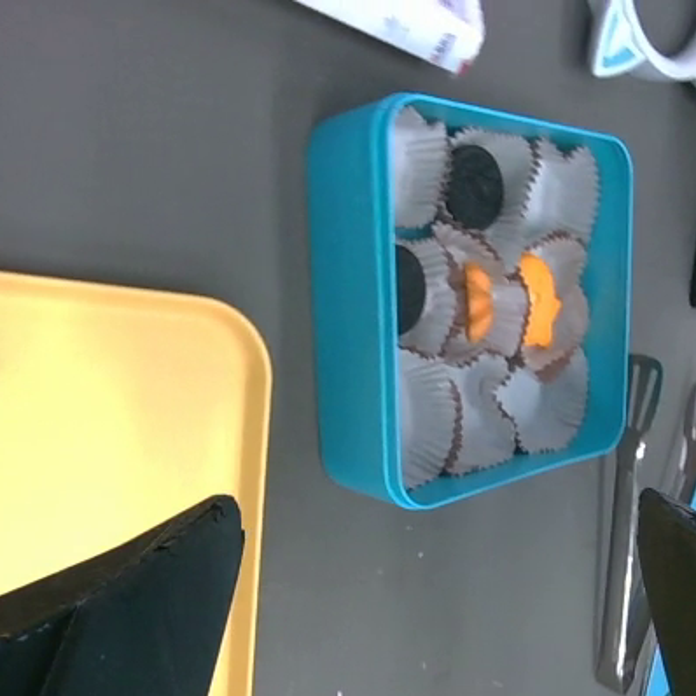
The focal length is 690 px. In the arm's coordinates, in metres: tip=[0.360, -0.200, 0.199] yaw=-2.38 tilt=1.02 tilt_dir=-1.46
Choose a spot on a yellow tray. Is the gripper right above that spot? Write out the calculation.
Yellow tray: at (121, 411)
Spot straight below the gripper: (137, 430)
Error right in the image ≈ -0.006 m
Error up in the image ≈ 0.008 m
Image right, in the arm's axes = (cos(yaw), sin(yaw)) = (cos(-2.38), sin(-2.38)) = (-0.724, -0.690)
Image up, in the arm's axes = (-sin(yaw), cos(yaw)) = (0.690, -0.724)
Move = error right × image right + error up × image up = -0.006 × (-0.724, -0.690) + 0.008 × (0.690, -0.724) = (0.010, -0.002) m
Target = tip + move = (0.360, -0.200) + (0.010, -0.002) = (0.370, -0.202) m
Length of the move = √(0.010² + (-0.002)²) = 0.010 m
Lined up (within 0.02 m)? 0.010 < 0.02, so yes
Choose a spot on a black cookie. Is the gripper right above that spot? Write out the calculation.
Black cookie: at (476, 191)
Spot straight below the gripper: (137, 430)
Error right in the image ≈ 0.179 m
Error up in the image ≈ 0.114 m
Image right, in the arm's axes = (cos(yaw), sin(yaw)) = (cos(-2.38), sin(-2.38)) = (-0.724, -0.690)
Image up, in the arm's axes = (-sin(yaw), cos(yaw)) = (0.690, -0.724)
Move = error right × image right + error up × image up = 0.179 × (-0.724, -0.690) + 0.114 × (0.690, -0.724) = (-0.051, -0.206) m
Target = tip + move = (0.360, -0.200) + (-0.051, -0.206) = (0.309, -0.406) m
Length of the move = √((-0.051)² + (-0.206)²) = 0.212 m
Lined up (within 0.02 m)? 0.212 ≥ 0.02, so no
